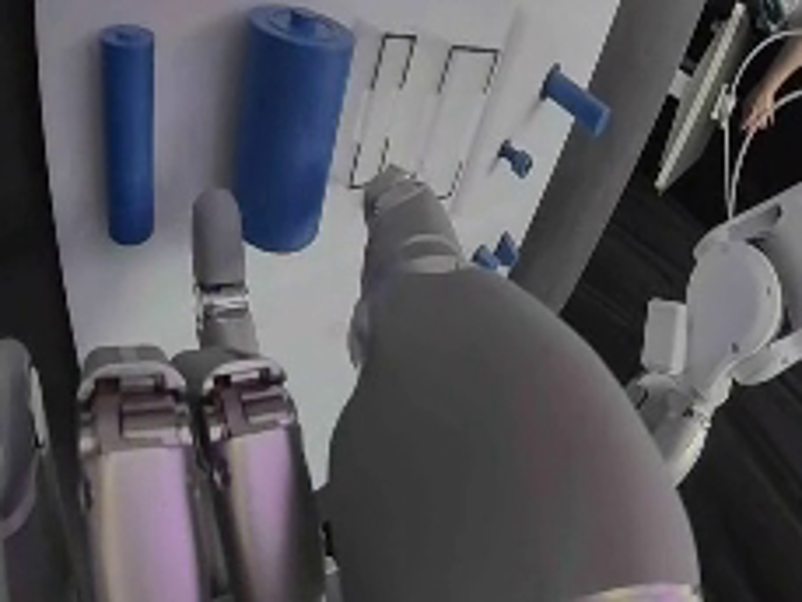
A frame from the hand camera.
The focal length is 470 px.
Q: Jaw opening for the stubby blue cylinder seen at (295, 57), in centimeters?
A: 3.0
Q: How far into the scene is the small blue cylindrical peg seen at (558, 89), counting from the camera, in centimeters?
A: 26.9
Q: I want to know how far the stubby blue cylinder seen at (295, 57) is from the camera. [centimeters]
A: 12.4
